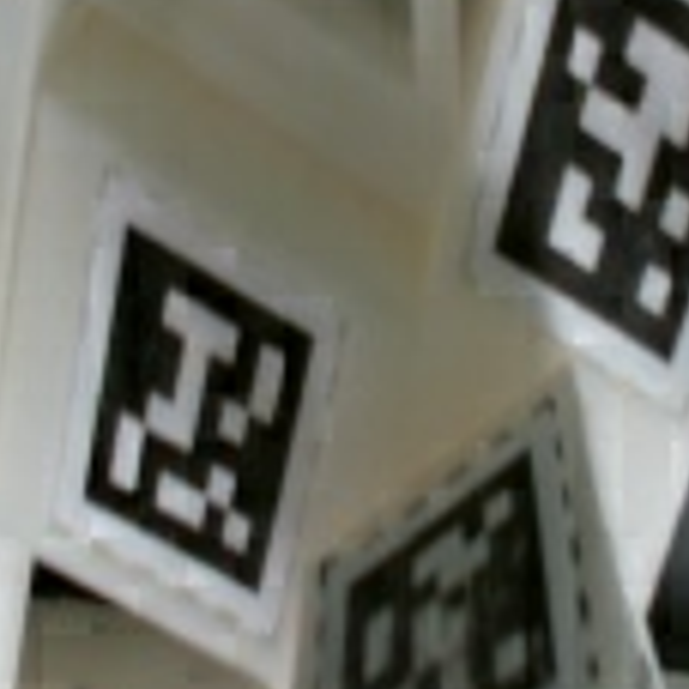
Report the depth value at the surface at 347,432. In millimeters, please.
Approximately 106 mm.
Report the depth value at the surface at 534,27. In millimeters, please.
Approximately 92 mm.
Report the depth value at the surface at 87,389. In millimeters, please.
Approximately 108 mm.
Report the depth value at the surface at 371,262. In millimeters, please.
Approximately 103 mm.
